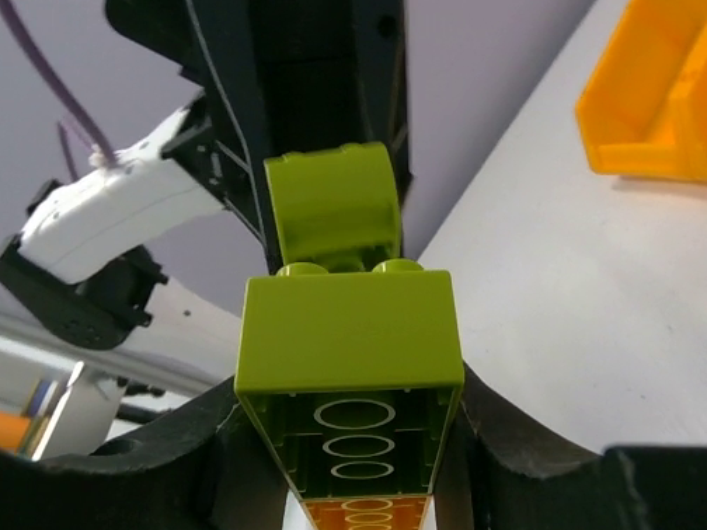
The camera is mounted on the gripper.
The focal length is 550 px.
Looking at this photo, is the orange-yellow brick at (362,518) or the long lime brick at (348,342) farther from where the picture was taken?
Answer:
The orange-yellow brick
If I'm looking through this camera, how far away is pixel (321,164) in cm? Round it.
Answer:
13 centimeters
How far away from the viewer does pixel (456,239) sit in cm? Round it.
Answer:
77 centimeters
